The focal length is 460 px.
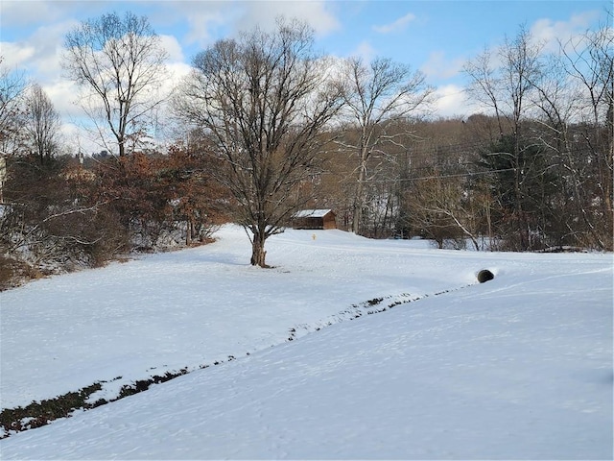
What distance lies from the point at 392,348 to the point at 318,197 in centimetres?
1268

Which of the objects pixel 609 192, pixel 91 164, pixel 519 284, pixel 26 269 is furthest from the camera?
pixel 91 164

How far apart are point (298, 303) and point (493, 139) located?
30298 millimetres

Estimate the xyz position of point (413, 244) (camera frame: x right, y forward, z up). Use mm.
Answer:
(7963, 34219, -1036)

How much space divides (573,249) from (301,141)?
1675 centimetres

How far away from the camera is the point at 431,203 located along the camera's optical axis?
105 ft

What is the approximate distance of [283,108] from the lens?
1920 cm

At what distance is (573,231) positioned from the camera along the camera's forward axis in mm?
26406

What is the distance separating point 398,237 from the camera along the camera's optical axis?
153ft

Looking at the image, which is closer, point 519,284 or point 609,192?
point 519,284

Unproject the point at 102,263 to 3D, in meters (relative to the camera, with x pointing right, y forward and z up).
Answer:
(-9.16, 20.55, -1.48)

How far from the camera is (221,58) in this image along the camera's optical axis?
18953 mm

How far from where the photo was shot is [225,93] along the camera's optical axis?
62.2ft

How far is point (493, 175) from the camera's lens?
33.9 m

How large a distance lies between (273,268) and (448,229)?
16549 mm

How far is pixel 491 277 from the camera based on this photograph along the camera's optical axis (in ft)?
60.8

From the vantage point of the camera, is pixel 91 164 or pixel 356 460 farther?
pixel 91 164

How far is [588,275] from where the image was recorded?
14586 mm

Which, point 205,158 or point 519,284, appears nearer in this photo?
point 519,284

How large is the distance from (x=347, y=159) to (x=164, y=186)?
69.8 ft

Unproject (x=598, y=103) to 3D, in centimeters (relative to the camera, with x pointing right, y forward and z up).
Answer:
(1598, 2523, 698)

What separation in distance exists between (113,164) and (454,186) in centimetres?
2272

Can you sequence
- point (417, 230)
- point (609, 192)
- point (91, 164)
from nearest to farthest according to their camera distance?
point (609, 192), point (91, 164), point (417, 230)
